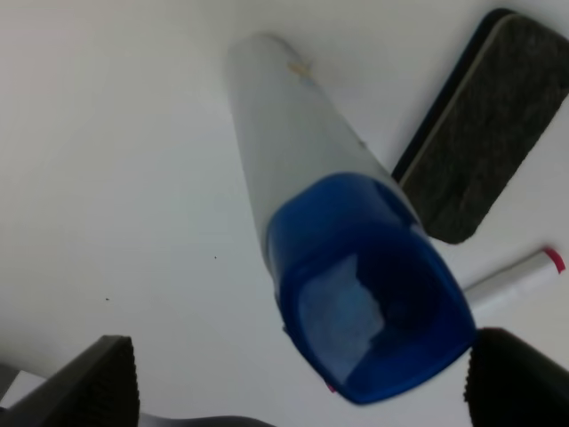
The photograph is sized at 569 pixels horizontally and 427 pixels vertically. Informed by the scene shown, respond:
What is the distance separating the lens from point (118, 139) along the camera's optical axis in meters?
0.25

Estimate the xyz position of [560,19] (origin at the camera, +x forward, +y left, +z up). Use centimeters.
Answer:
(25.8, -13.1, 9.1)

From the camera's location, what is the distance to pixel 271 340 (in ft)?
1.03

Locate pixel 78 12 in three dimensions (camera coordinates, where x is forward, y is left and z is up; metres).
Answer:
(0.221, 0.083, 0.080)

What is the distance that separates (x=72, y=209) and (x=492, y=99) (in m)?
0.20

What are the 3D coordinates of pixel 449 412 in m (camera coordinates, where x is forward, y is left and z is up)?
(0.365, -0.111, -0.135)

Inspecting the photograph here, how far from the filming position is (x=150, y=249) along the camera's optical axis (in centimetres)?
27.5

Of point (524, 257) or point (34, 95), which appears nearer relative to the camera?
point (34, 95)

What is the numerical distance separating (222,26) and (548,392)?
0.635ft

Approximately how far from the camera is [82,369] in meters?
0.10

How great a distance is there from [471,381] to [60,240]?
21.3cm

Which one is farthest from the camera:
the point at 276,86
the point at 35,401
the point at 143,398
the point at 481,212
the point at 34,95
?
the point at 143,398

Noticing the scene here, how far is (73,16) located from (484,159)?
0.19 meters

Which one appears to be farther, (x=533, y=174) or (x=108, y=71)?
(x=533, y=174)

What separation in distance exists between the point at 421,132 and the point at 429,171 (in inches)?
0.75

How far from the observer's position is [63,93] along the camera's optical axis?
0.768ft

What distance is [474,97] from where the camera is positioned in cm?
24.6

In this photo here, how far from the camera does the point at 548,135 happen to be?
0.29 m

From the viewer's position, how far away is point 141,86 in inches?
9.37

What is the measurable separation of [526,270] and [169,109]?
223 mm

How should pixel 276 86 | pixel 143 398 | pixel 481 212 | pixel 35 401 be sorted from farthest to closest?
pixel 143 398
pixel 481 212
pixel 276 86
pixel 35 401

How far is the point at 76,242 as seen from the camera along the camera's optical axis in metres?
0.27

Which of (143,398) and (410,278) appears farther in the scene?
(143,398)
